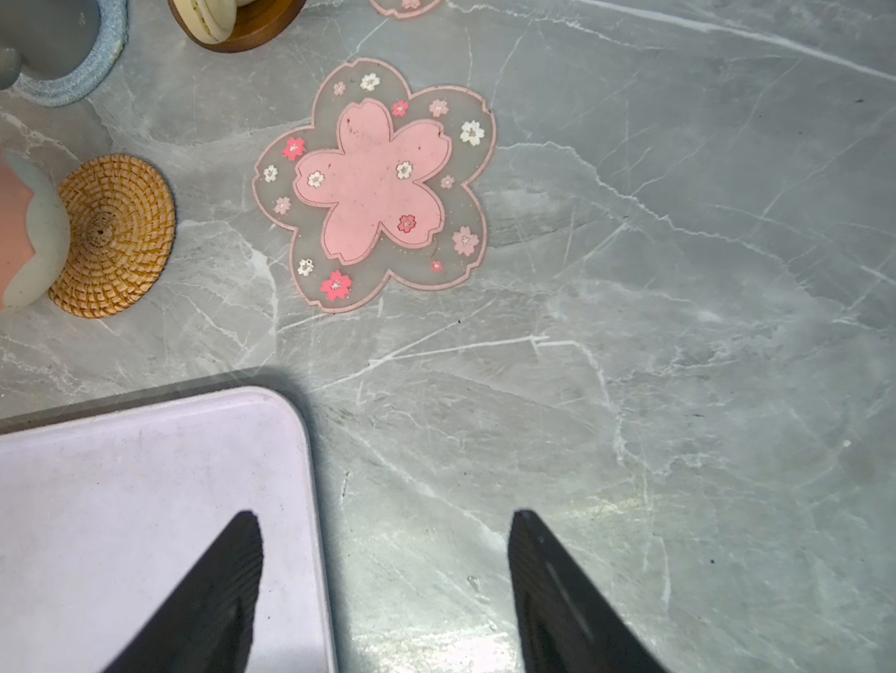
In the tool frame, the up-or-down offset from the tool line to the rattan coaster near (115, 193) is 7 millimeters up.
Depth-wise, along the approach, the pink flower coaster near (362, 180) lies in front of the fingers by 209 millimeters.
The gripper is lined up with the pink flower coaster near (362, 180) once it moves 17 millimeters left and 21 millimeters up.
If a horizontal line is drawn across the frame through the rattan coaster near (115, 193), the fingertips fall below it.
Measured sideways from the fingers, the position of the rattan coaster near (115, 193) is 189 millimeters left.
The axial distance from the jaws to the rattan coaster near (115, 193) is 232 millimeters.
